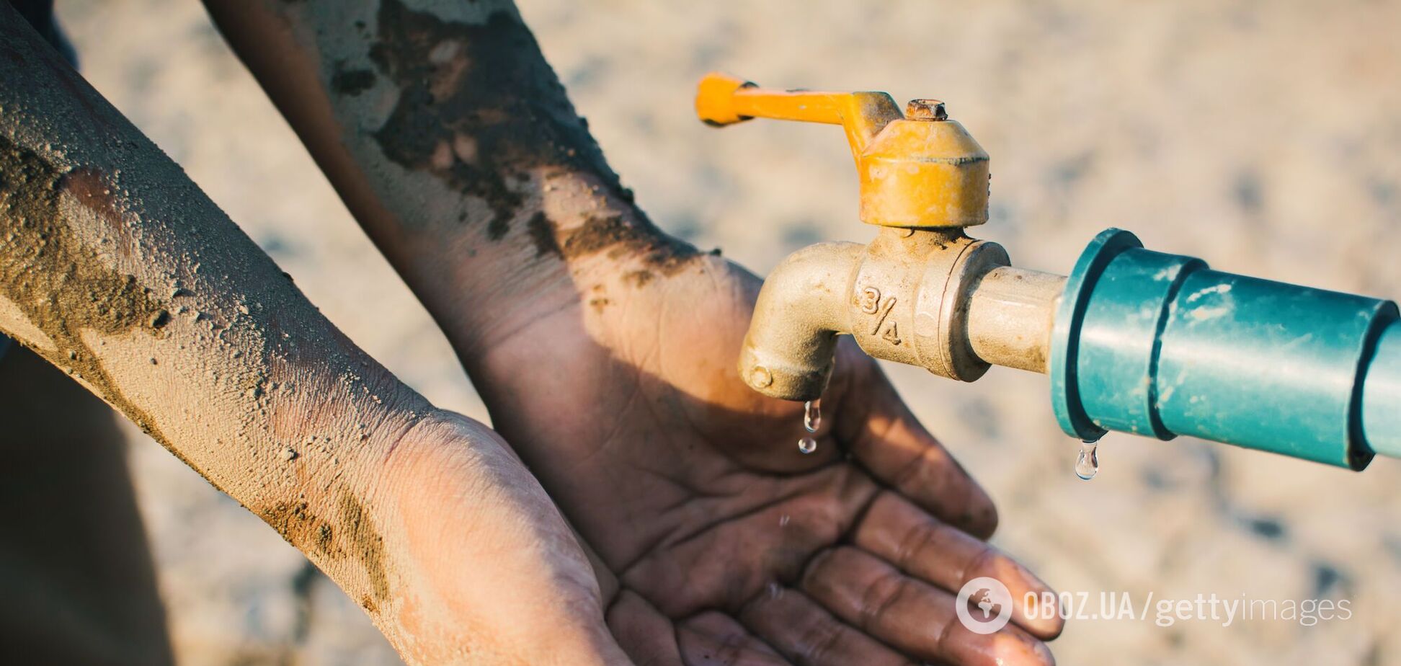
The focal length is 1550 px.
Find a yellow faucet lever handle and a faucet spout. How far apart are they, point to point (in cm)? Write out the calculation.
Yellow faucet lever handle: at (795, 107), depth ≈ 40.2 cm
Faucet spout: at (800, 321), depth ≈ 39.5 cm
Offset in the image plane ≈ 5.6 cm
Depth offset = 40.2 − 39.5 = 0.7 cm
Straight-line distance = √(offset in the image plane² + depth offset²) = √(5.6² + 0.7²) = 5.6 cm
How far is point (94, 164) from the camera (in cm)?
36.4
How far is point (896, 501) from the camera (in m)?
0.474
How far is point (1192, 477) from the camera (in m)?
0.591
